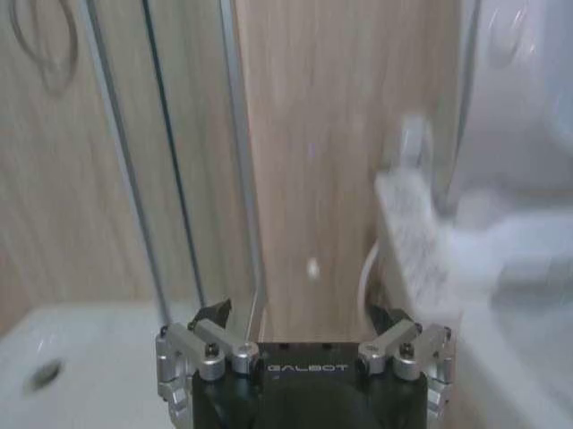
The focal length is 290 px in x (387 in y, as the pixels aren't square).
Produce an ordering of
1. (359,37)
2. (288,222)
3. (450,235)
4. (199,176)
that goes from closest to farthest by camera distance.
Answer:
(450,235), (199,176), (359,37), (288,222)

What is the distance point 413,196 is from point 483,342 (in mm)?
204

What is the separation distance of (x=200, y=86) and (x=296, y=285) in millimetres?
499

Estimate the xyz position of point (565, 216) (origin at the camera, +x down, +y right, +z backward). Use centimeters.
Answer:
(-0.3, 46.5, -47.8)

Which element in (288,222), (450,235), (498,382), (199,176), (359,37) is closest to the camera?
(498,382)

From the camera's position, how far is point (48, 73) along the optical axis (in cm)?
78.0

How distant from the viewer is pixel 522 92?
1.291 feet

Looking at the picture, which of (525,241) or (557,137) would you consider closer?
(557,137)

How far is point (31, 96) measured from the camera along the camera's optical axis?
0.80 metres

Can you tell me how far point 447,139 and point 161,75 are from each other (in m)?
0.43

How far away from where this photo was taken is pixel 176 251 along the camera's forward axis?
436mm

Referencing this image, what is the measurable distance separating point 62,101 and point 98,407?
62.4 cm

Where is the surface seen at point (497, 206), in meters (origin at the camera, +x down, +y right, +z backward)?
(-0.016, 0.354, -0.482)

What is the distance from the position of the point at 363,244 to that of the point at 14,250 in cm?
109.8

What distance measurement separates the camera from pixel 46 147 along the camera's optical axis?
839 mm

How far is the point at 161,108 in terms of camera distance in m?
0.38

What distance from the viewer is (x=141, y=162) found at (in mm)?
361

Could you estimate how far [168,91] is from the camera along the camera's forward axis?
15.42 inches

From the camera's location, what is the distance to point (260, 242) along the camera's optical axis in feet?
2.82

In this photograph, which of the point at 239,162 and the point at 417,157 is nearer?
the point at 417,157

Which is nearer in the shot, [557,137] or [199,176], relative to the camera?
[557,137]

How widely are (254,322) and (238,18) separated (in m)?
0.63

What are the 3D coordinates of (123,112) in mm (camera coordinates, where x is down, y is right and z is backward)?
(-93, -190, -331)
